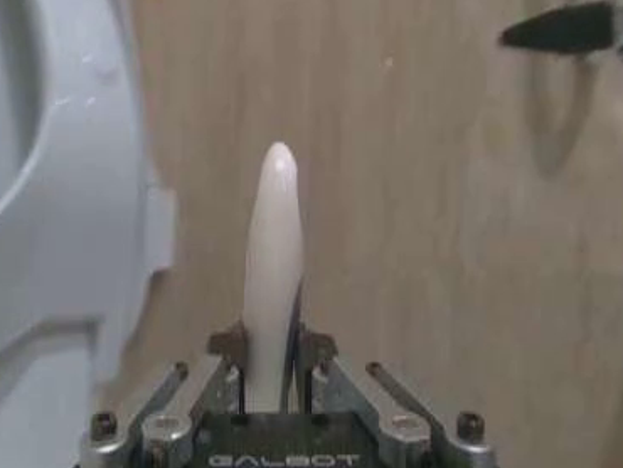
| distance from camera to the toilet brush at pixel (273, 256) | 196 millimeters |
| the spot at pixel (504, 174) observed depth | 637 millimeters |
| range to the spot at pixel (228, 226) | 804 millimeters |
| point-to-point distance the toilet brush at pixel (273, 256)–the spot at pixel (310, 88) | 574 millimeters |
